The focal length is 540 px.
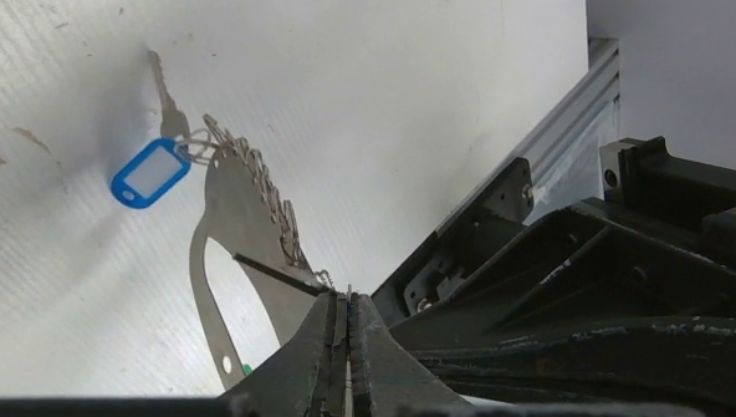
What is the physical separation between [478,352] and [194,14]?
8.76 inches

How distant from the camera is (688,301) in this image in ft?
0.46

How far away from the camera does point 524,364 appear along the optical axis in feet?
0.48

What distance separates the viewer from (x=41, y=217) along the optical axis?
0.25 metres

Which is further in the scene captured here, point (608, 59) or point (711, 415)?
point (608, 59)

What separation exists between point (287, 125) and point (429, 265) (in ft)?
0.65

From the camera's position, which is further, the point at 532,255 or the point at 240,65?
the point at 240,65

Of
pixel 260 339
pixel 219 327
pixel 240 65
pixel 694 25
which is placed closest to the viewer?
pixel 240 65

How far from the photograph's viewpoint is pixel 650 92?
0.65 metres

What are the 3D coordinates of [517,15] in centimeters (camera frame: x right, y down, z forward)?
(12.8, -16.5, 47.7)

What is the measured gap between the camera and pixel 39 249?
24.9cm

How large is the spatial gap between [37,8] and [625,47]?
0.61 meters

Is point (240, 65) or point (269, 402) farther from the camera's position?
point (240, 65)

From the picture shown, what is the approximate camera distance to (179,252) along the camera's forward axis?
301 mm

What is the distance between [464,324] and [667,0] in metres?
0.56

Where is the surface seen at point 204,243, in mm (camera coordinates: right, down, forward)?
(-95, 20, 311)

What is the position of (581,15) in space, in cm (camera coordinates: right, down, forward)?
(21.2, -19.1, 55.3)

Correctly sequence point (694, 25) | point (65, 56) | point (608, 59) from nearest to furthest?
point (65, 56)
point (694, 25)
point (608, 59)

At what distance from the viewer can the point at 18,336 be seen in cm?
25.0

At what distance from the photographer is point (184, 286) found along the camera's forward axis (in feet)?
1.01

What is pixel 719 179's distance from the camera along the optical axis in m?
0.15

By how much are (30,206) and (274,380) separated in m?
0.21

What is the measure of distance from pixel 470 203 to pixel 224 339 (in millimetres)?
264
